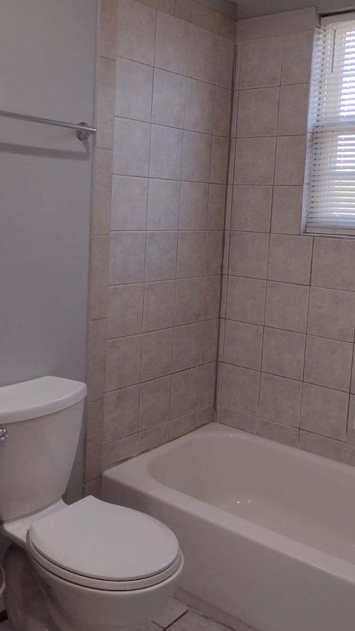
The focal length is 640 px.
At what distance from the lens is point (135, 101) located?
2.34 m

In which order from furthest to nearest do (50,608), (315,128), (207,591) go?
1. (315,128)
2. (207,591)
3. (50,608)

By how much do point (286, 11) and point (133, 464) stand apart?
196cm

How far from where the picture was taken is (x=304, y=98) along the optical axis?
2630mm

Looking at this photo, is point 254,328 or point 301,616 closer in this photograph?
point 301,616

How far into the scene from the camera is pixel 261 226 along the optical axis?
282cm

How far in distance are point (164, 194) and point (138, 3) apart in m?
0.71

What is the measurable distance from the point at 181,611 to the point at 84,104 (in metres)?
1.79

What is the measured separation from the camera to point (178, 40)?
2.48 metres

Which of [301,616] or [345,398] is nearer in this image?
[301,616]

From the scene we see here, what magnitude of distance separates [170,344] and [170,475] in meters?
0.54

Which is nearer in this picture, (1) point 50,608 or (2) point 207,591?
(1) point 50,608

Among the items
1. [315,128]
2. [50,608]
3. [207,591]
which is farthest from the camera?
[315,128]

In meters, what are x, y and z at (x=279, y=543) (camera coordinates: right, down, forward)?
(0.32, 0.72, 2.09)

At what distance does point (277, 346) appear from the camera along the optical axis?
2.83 metres

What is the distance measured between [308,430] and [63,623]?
136cm

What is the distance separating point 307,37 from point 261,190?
648 mm

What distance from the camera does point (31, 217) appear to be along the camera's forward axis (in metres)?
2.02

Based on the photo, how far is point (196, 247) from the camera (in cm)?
278

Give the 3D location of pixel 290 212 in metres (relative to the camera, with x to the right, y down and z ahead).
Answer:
(0.48, -0.44, 2.72)

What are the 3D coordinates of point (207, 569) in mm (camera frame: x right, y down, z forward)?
(100, 866, 2245)

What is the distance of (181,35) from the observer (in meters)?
2.49

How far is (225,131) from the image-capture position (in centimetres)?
285
